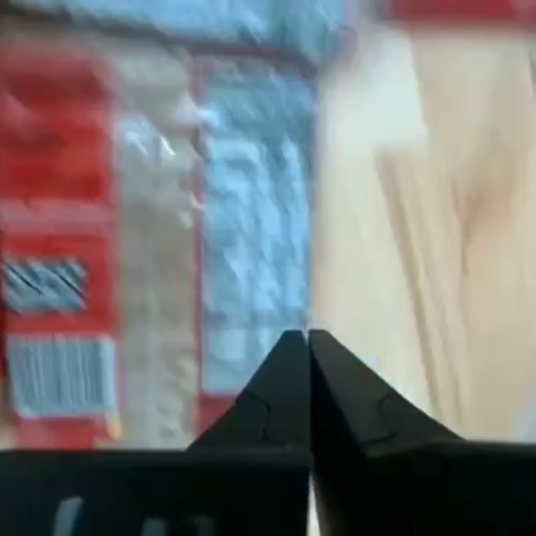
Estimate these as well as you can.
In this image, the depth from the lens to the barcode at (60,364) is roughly 14.5 centimeters.
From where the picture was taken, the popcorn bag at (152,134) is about 13.5 centimeters away.
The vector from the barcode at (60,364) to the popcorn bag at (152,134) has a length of 7.3 centimeters.
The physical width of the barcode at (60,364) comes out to 3.0 centimeters.
